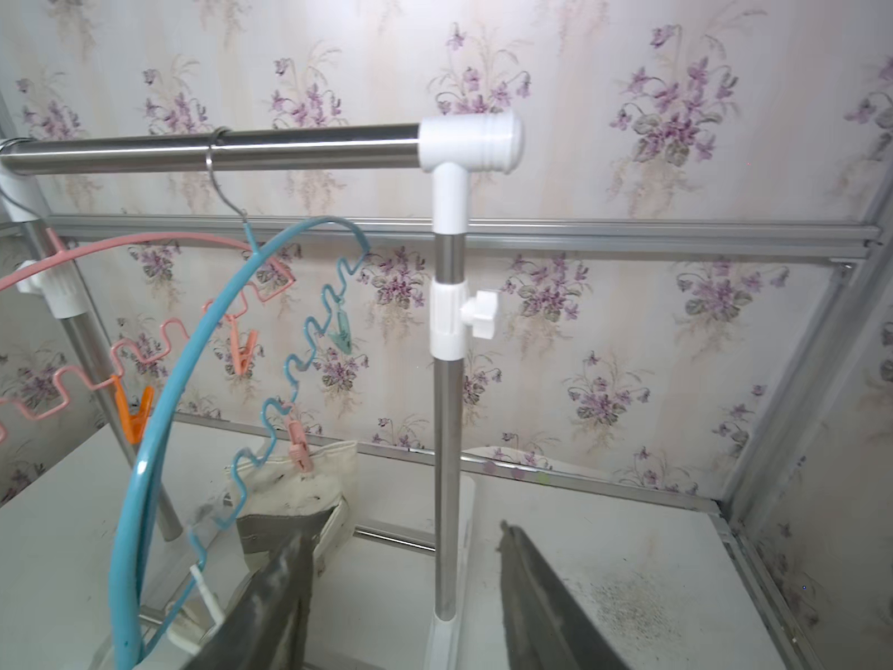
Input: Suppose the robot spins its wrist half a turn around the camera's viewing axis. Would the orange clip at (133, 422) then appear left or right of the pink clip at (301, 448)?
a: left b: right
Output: b
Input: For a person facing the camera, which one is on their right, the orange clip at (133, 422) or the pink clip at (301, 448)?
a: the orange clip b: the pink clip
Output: a
